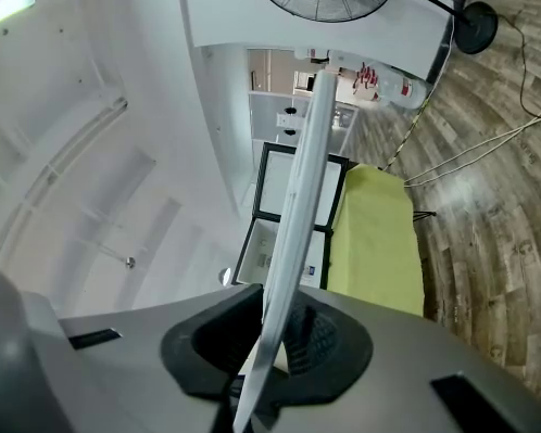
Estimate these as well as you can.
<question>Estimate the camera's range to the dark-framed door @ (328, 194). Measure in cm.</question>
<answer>80.4 centimeters</answer>
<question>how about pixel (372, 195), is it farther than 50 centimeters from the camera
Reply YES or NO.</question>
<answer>YES</answer>
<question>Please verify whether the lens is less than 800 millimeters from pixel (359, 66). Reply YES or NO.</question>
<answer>NO</answer>
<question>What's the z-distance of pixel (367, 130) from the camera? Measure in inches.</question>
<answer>88.2 inches</answer>
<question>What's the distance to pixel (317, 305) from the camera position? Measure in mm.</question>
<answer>77 millimeters</answer>
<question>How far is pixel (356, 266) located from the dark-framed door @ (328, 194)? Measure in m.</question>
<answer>0.371 meters</answer>
